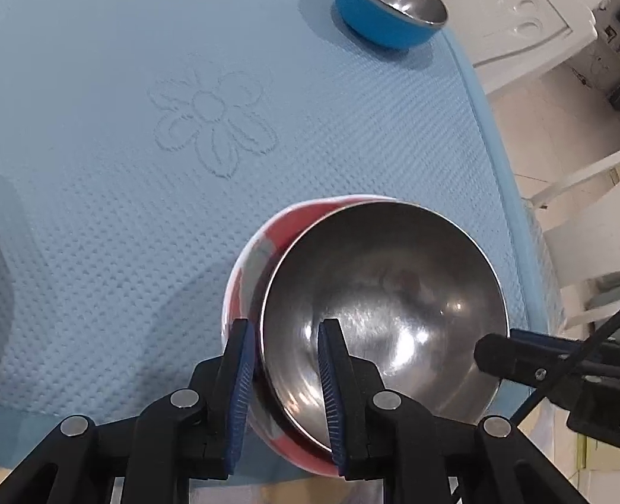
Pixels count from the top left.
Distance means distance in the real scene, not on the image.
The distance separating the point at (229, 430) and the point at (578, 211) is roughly 244.5 cm.
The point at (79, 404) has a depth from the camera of 15.2 cm.
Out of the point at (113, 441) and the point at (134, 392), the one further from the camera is the point at (134, 392).
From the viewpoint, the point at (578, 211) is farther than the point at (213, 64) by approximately 156.1 cm.
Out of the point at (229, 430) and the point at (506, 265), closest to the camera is the point at (229, 430).
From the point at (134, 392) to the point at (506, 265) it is 29.8 cm.
